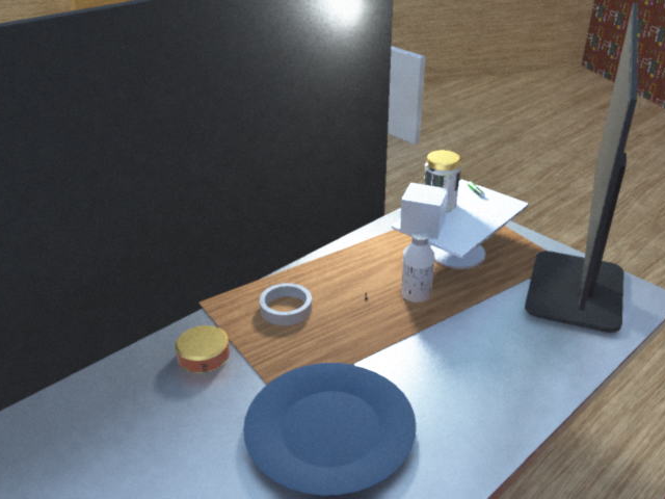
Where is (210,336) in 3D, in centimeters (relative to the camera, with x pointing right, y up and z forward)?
(-20.0, -14.3, 110.7)

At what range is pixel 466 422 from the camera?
0.988m

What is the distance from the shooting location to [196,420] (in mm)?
1001

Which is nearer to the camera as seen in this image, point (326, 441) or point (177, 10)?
point (326, 441)

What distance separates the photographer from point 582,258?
132.8 cm

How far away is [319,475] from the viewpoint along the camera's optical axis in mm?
899

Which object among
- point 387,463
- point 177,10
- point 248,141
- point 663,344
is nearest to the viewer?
point 387,463

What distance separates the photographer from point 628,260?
2.583 m

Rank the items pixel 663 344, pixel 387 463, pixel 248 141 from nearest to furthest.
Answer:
pixel 387 463, pixel 248 141, pixel 663 344

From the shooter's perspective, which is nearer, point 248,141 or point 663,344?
point 248,141

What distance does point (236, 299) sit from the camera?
1.242 m

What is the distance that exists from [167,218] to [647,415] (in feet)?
4.857

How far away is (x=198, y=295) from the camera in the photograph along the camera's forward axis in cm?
145.9

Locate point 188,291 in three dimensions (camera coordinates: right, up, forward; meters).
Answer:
(-0.305, -0.089, 1.433)

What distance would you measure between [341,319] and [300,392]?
0.640 ft

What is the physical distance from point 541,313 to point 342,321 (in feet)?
1.174

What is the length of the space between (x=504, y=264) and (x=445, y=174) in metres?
0.229

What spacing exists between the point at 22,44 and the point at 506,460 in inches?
36.54

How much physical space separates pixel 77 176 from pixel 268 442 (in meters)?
0.563

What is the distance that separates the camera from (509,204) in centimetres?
134.2

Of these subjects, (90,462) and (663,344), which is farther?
(663,344)

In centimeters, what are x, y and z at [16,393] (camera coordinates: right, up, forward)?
(-57.7, -26.3, 124.5)

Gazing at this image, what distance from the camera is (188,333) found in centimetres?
111.4
